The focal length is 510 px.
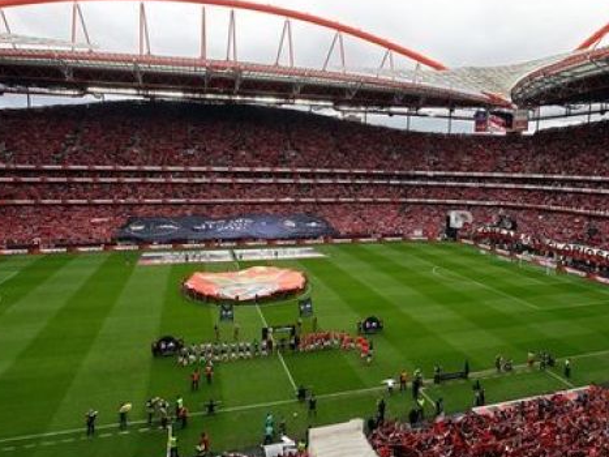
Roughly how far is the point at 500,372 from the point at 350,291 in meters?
15.1

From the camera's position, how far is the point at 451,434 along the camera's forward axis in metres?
15.3

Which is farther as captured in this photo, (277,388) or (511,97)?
(511,97)

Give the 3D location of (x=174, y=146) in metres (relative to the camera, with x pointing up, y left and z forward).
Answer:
(10.49, 16.67, 67.45)

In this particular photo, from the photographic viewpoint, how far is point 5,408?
2073 centimetres

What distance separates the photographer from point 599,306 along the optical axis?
33.2 metres

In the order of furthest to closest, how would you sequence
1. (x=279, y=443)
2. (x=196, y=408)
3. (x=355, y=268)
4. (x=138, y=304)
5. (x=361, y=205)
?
(x=361, y=205), (x=355, y=268), (x=138, y=304), (x=196, y=408), (x=279, y=443)

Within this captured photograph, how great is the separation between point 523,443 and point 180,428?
12.0 metres

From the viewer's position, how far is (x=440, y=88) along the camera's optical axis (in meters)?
62.3

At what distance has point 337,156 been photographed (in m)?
72.3

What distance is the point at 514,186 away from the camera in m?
66.7

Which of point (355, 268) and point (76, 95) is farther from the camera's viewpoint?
point (76, 95)

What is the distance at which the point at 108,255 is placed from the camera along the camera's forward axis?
50.1m

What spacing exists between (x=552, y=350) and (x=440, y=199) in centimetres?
4466

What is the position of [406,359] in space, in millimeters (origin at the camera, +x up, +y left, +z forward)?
(-6433, -5007, 24864)

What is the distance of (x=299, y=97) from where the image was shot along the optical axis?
6785 centimetres

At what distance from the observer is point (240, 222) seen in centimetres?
5778

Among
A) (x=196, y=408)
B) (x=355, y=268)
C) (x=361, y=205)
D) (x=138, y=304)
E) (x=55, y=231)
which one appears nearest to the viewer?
(x=196, y=408)

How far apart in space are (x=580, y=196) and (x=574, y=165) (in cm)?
618

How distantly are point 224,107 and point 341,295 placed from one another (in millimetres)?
49495

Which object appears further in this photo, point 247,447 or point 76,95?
point 76,95

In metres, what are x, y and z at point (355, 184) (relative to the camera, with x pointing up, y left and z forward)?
(5.90, -6.92, 69.06)

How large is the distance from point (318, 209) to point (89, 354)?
135ft
